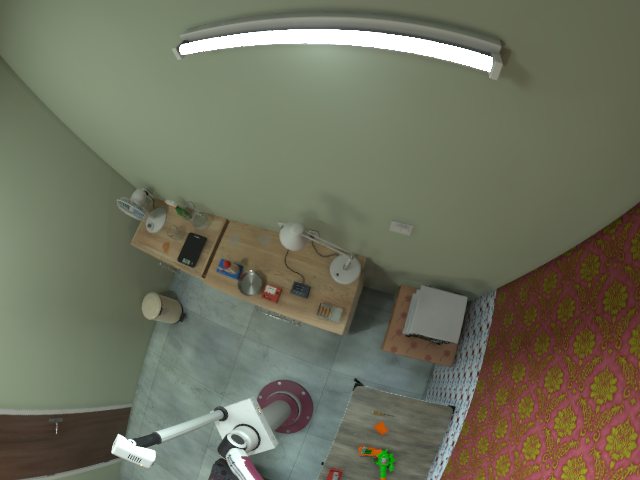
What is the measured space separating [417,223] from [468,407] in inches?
39.99

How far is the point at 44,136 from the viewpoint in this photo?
0.934 m

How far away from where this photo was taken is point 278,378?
6.698 feet

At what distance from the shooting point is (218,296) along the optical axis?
2.382 metres

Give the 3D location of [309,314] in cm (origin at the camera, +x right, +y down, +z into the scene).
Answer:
(-5.6, 39.8, 141.0)

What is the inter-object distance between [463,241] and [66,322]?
8.372 ft

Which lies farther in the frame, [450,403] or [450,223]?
[450,403]

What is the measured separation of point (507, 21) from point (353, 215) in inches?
34.49

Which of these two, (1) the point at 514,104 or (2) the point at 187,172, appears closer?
(1) the point at 514,104

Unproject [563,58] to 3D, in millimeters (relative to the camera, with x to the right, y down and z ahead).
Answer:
(395, -294, 237)

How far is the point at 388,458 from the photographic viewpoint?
110.4cm

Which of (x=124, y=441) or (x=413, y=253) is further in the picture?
(x=413, y=253)

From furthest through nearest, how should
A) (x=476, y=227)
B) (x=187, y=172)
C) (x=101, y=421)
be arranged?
(x=101, y=421)
(x=187, y=172)
(x=476, y=227)

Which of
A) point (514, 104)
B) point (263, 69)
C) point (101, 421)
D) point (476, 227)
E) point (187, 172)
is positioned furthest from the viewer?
point (101, 421)

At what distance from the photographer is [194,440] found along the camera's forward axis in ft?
6.141

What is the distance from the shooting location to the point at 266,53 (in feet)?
1.548

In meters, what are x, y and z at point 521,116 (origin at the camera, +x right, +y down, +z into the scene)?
(0.395, -0.242, 0.388)

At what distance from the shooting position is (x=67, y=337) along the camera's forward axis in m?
1.329

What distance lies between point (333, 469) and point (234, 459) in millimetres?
611

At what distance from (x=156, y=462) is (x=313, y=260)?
2.787 meters

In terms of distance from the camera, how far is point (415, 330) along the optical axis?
4.525ft

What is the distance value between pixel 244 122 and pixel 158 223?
143.9 centimetres

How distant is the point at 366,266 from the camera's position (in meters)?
1.673
